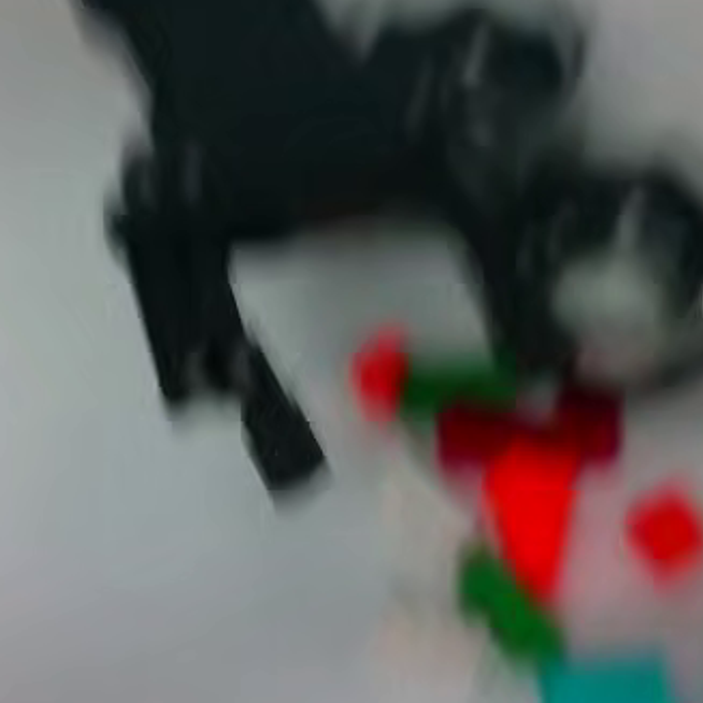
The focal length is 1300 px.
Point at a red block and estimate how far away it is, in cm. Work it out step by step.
Location: (667, 534)
Edge pixels: (647, 494), (689, 569)
Size in pixels = sqrt((689 - 647)**2 + (569 - 494)**2) = 86 px
Real size ~ 2.2 cm
Depth = focal length * real size / size in pixels = 1300 * 2.2 / 86 = 33.3 cm
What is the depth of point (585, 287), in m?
0.379
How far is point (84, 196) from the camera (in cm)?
43.5
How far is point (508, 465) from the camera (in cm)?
35.5
